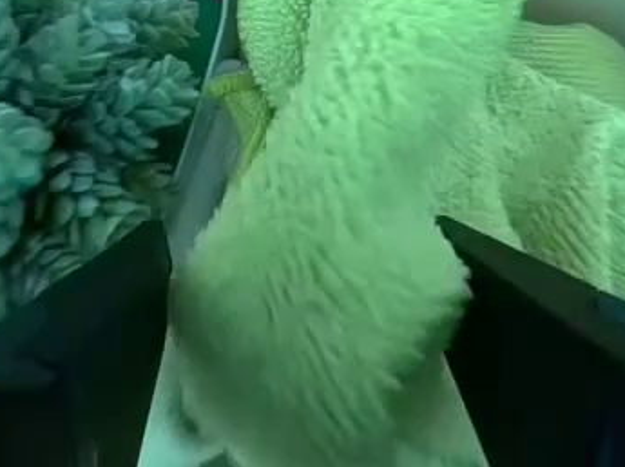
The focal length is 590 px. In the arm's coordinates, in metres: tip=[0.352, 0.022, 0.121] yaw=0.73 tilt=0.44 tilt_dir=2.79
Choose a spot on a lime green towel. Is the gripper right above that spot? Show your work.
Lime green towel: at (355, 174)
Spot straight below the gripper: (293, 255)
Gap right in the picture: about 0.012 m
Gap up in the picture: about 0.015 m
Picture right, in the arm's axes = (cos(yaw), sin(yaw)) = (cos(0.73), sin(0.73)) = (0.745, 0.667)
Picture up, in the arm's axes = (-sin(yaw), cos(yaw)) = (-0.667, 0.745)
Move = gap right * picture right + gap up * picture up = 0.012 * (0.745, 0.667) + 0.015 * (-0.667, 0.745) = (-0.001, 0.019) m
Target = tip + move = (0.352, 0.022) + (-0.001, 0.019) = (0.351, 0.041) m
Distance to move = sqrt((-0.001)^2 + 0.019^2) = 0.019 m
Lined up (within 0.02 m)? 0.019 < 0.02, so yes
